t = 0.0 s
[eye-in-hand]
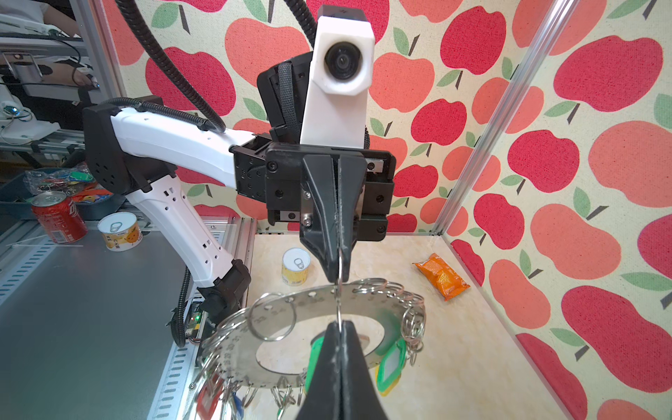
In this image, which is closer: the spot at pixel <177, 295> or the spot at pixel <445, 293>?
spot at pixel <177, 295>

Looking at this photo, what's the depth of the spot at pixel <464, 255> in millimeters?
872

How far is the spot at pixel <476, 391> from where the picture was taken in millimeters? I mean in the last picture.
525

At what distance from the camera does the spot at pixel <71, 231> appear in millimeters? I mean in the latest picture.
588

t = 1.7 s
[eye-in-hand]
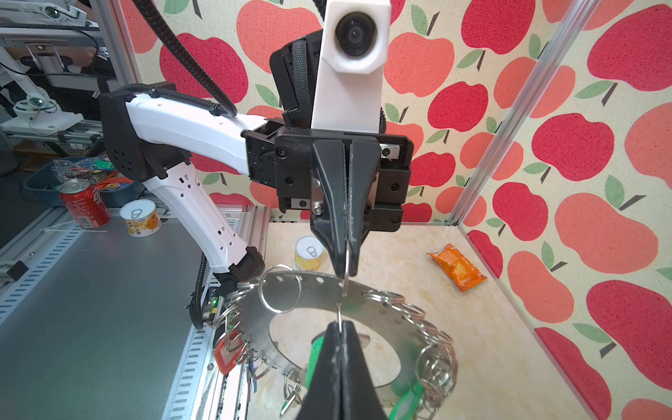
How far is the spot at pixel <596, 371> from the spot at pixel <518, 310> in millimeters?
186

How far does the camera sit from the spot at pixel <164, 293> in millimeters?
538

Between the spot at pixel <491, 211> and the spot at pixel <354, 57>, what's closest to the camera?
spot at pixel <354, 57>

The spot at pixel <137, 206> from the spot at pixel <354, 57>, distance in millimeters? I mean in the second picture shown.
751

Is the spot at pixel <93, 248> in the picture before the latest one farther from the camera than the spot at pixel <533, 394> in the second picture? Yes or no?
Yes

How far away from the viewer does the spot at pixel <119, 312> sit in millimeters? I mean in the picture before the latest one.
503

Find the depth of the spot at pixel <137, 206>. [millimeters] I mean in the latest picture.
631

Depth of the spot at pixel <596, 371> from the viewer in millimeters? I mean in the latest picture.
529

